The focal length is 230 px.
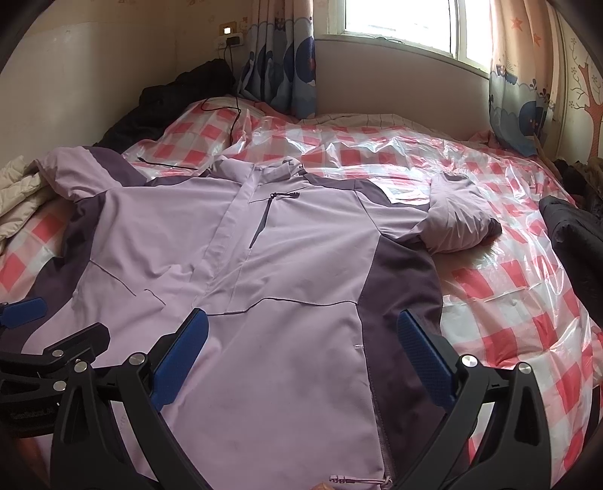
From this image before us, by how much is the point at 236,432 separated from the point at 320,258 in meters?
0.19

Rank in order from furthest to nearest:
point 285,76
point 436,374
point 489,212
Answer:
point 285,76 → point 489,212 → point 436,374

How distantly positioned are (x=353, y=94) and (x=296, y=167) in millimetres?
684

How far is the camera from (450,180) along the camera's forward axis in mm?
491

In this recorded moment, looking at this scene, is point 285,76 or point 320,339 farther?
point 285,76

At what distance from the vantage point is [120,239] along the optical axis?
24.4cm

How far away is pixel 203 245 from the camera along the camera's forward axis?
31.0cm

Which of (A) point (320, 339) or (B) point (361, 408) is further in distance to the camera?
(A) point (320, 339)

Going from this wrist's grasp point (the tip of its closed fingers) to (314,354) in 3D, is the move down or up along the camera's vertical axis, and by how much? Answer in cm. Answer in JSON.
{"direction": "down", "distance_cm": 5.3}

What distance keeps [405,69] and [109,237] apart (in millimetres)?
1191

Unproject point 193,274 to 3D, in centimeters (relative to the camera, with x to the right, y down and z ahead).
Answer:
(-13.1, 3.5, 26.5)

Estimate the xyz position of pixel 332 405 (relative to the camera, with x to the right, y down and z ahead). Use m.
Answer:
(0.025, 0.120, 0.145)

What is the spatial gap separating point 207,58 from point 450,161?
1.15 meters

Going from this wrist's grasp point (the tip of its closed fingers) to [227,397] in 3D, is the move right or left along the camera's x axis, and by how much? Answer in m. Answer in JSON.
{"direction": "left", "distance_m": 0.056}

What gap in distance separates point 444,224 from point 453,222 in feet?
0.07

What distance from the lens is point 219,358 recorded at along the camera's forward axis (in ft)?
0.56

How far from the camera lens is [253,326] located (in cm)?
19.3

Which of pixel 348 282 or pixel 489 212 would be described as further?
pixel 489 212

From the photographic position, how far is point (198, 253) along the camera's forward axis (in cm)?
29.6

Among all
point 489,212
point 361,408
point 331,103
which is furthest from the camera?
point 331,103

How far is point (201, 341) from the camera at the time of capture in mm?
101

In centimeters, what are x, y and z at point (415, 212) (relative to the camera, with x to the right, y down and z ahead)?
(18.2, -5.1, 33.3)

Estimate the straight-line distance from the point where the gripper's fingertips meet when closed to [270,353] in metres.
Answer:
0.07

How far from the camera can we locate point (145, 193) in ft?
1.03

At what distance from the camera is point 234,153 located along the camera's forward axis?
1.935ft

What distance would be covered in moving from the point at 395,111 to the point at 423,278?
0.97 m

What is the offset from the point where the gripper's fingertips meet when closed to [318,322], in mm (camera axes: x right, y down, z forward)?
(16, 32, 71)
